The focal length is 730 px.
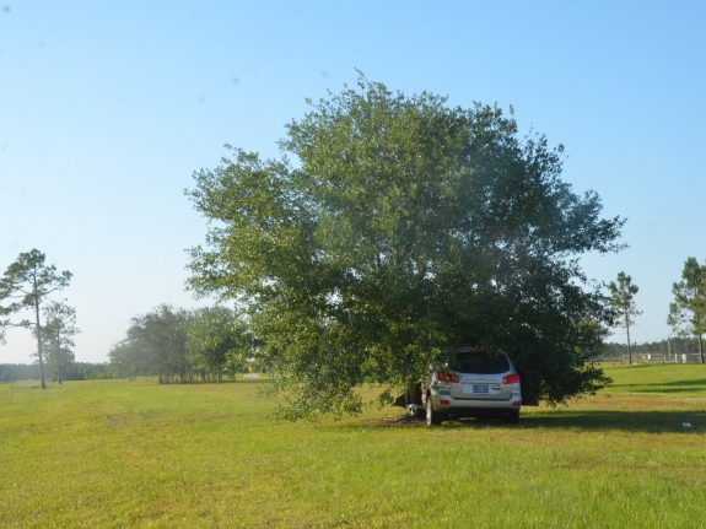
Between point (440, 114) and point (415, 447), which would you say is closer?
point (415, 447)

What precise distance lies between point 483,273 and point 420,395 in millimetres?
4372

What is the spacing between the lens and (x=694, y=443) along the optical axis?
1274cm

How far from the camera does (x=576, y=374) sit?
61.2ft

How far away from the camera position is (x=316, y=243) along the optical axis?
17.5 metres

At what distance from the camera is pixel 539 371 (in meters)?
18.7

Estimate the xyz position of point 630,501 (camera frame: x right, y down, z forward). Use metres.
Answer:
(2.86, 2.44, 7.55)

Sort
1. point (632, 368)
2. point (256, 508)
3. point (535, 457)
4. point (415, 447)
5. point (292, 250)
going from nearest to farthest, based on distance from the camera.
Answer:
point (256, 508) < point (535, 457) < point (415, 447) < point (292, 250) < point (632, 368)

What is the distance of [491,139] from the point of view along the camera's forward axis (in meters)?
18.5

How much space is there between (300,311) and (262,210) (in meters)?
2.70

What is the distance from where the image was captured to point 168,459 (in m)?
13.3

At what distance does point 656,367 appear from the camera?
250ft

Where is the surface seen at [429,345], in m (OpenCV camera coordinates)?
(1.74, 1.85, 16.74)

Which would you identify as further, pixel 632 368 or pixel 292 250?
pixel 632 368

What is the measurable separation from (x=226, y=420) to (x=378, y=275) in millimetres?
8846

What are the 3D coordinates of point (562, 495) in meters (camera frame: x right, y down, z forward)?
(2.28, 2.51, 7.96)

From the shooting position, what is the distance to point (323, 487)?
30.4 feet

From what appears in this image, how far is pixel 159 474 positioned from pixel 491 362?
8.71 metres

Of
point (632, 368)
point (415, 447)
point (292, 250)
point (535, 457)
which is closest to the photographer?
point (535, 457)

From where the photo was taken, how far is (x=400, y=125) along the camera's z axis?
1741 cm

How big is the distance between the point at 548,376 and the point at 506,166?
17.8 ft

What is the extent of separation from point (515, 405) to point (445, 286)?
10.6 ft
